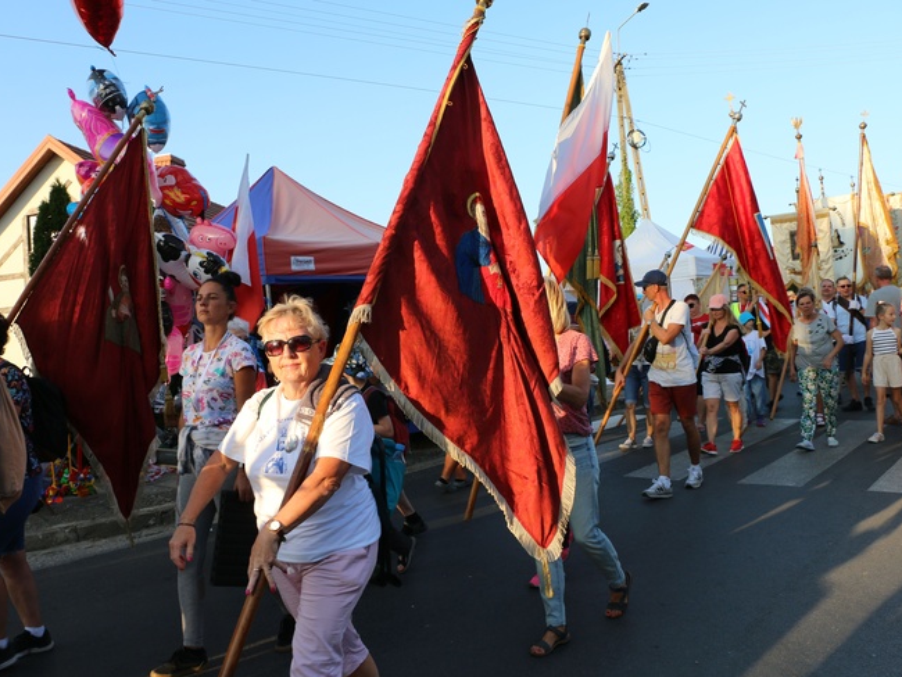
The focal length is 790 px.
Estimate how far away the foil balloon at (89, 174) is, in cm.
782.0
